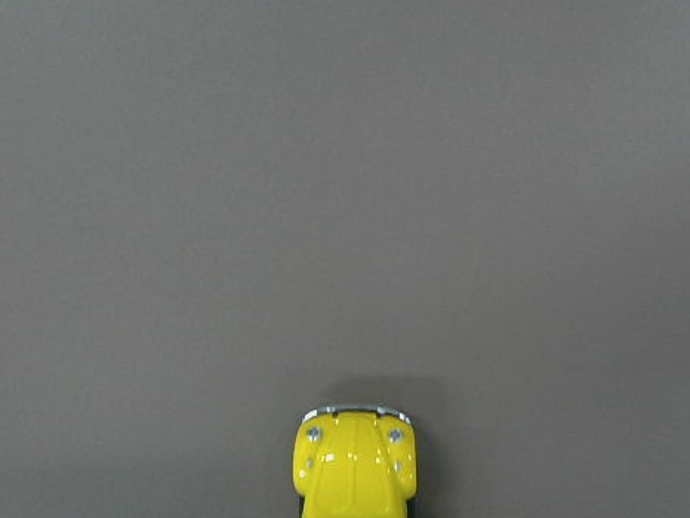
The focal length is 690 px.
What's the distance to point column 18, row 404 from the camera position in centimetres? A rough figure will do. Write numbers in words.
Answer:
Twenty-eight centimetres
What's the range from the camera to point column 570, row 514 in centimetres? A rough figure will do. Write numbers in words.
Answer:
Twenty-six centimetres
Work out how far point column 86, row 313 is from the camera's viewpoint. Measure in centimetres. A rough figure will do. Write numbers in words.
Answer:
Twenty-seven centimetres
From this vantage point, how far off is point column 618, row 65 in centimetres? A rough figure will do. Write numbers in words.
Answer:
Twenty-four centimetres
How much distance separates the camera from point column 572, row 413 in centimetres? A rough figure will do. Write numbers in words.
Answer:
Twenty-six centimetres
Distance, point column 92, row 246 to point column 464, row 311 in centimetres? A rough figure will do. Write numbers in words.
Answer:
Fourteen centimetres
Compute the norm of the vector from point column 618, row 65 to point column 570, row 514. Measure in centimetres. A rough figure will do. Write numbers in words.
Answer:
Seventeen centimetres
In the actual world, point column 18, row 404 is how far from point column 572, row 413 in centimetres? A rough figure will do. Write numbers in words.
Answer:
Twenty-two centimetres
